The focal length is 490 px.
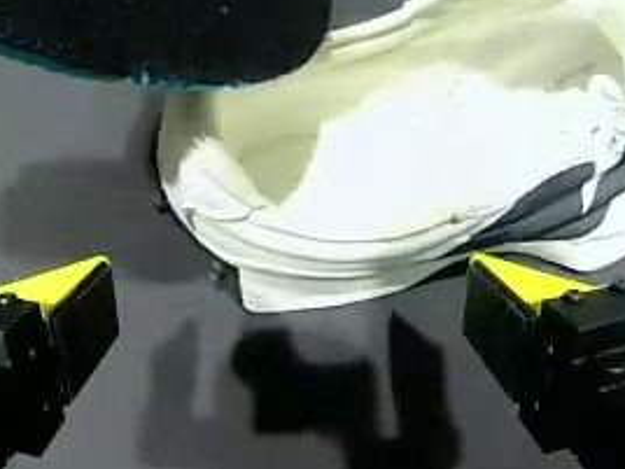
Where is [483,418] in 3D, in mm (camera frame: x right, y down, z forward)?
(74, 87, 202)

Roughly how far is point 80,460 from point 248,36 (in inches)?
8.56

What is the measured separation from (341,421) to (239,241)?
107 millimetres

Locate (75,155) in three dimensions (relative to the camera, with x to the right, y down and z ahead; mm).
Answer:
(-130, -38, 249)

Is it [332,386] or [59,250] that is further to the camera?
[59,250]

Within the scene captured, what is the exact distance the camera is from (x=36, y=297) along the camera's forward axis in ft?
0.289

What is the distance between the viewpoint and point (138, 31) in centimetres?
7.6

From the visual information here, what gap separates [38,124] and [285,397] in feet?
0.671

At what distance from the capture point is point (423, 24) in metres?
0.154

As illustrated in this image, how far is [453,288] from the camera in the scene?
0.716ft

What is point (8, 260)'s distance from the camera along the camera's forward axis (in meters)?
0.237

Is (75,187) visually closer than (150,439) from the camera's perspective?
No

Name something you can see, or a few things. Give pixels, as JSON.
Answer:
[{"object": "shoe", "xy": [467, 138]}]

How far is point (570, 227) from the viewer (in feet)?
0.585

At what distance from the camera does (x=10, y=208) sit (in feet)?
0.801

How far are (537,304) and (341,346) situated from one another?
13.5 cm

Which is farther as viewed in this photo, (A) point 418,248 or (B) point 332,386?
(B) point 332,386

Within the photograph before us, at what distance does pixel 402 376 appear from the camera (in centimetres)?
21.1
